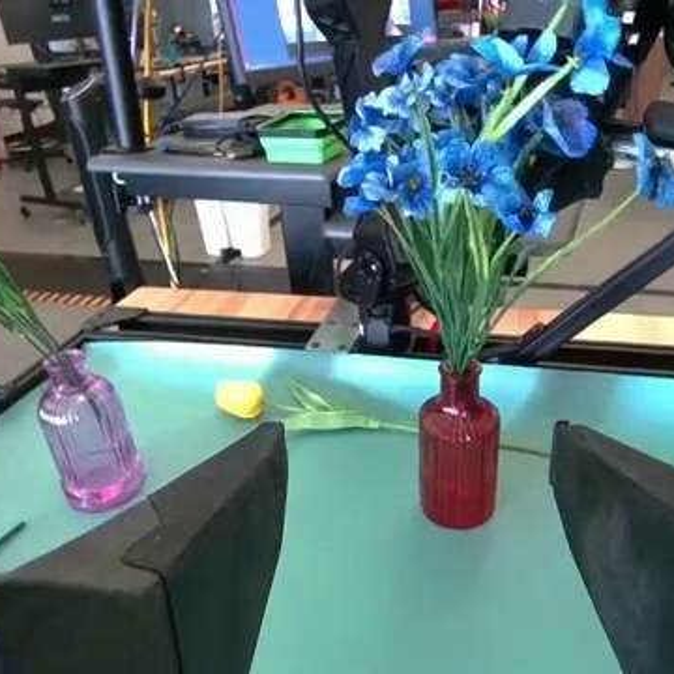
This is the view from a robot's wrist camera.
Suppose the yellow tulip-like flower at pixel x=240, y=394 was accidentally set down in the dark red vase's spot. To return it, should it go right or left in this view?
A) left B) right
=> A
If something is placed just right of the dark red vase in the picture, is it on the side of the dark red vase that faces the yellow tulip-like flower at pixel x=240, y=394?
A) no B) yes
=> A
